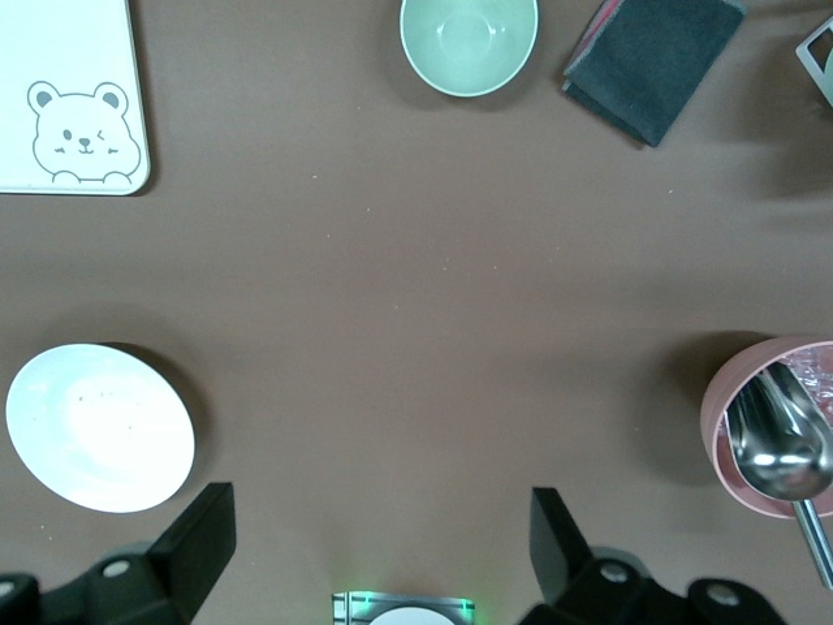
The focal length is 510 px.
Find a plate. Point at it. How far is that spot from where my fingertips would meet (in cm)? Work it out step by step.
Where the fingertips would meet: at (386, 498), depth ≈ 16.4 cm
Plate: at (99, 426), depth ≈ 62.3 cm
Forward = object depth - fingertip depth = 62.3 - 16.4 = 45.9 cm
Right of the fingertips ≈ -38.9 cm
Down from the fingertips ≈ 8.0 cm
Total distance = √(forward² + right² + down²) = √(45.9² + (-38.9)² + 8.0²) = 60.7 cm
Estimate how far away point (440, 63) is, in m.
0.481
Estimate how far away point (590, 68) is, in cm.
47.0
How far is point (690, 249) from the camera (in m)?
0.538
